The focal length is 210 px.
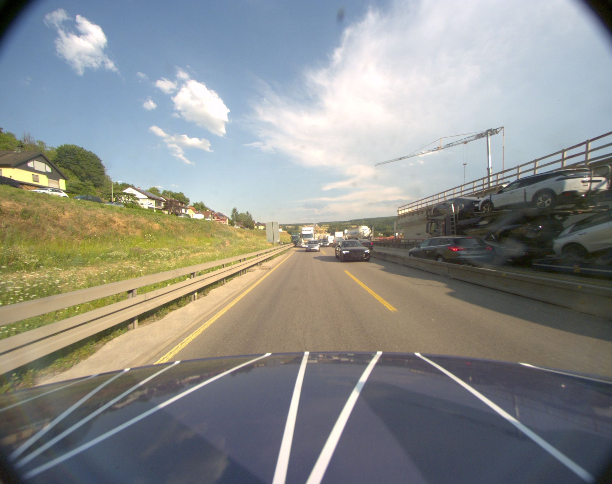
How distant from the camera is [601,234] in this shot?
21.7 feet

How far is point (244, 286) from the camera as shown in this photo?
7.81 m

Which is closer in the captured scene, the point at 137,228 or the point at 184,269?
the point at 184,269

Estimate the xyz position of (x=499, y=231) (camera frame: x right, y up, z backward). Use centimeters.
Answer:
(875, 58, -976)

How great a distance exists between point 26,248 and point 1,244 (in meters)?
1.26

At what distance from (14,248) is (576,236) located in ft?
85.3

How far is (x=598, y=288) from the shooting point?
241 inches

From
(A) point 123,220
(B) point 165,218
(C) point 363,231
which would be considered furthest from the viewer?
(B) point 165,218

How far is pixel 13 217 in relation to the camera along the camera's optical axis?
14.8 meters

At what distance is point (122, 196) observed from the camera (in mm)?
57875

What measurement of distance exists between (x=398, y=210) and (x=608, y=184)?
30329 mm

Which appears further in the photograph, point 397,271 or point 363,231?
point 363,231

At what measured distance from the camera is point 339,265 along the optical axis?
43.5 feet

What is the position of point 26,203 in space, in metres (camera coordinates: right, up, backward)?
(-23.01, 3.34, -17.63)

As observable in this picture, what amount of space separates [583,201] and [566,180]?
2.87 ft

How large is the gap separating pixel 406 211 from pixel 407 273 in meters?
30.9

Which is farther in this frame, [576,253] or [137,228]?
[137,228]

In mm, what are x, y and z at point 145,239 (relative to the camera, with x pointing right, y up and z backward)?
(-19444, 584, -25785)

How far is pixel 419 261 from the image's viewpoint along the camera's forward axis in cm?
974

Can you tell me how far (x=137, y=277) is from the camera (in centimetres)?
830

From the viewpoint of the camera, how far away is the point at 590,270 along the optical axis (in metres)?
6.65

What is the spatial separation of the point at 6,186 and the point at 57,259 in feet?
55.3

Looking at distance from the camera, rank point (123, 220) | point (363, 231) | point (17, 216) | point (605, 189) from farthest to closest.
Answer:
1. point (363, 231)
2. point (123, 220)
3. point (17, 216)
4. point (605, 189)
